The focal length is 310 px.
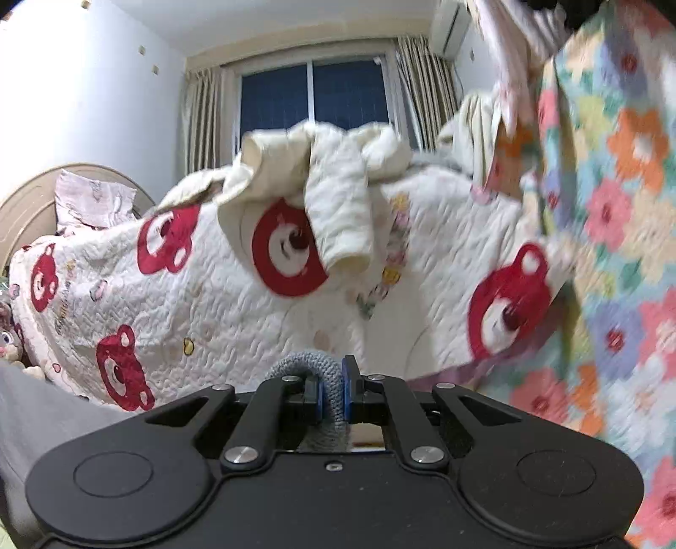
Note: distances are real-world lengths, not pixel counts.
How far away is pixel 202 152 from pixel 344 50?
153.6 cm

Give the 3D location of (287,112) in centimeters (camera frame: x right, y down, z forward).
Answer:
(-38.5, -149.8, 231.8)

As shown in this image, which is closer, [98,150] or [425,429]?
[425,429]

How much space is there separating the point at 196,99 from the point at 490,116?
2.585 m

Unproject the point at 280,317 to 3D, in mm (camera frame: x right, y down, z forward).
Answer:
(-109, 55, 636)

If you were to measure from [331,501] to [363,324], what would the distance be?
572 mm

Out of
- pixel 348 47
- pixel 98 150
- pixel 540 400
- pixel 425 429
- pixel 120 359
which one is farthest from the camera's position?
pixel 348 47

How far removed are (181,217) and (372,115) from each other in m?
2.070

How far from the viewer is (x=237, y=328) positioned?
649 mm

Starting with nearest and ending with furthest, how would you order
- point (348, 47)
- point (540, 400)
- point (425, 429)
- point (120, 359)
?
point (425, 429), point (540, 400), point (120, 359), point (348, 47)

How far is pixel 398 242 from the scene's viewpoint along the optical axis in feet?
1.963

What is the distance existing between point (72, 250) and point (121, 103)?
5.285 feet

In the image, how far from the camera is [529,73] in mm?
494

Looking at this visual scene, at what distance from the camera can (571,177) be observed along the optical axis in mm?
455

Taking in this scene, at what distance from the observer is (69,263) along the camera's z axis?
0.736m

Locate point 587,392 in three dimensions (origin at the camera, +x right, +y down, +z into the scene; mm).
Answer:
(527, 213, 463)

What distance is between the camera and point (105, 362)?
70.3 cm

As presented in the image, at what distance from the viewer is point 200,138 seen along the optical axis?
2.326 meters

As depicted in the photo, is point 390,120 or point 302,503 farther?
point 390,120

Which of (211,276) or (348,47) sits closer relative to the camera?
(211,276)

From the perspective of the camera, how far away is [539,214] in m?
0.533

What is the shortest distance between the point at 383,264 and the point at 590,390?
52.1 centimetres

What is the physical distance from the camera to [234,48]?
2138 mm
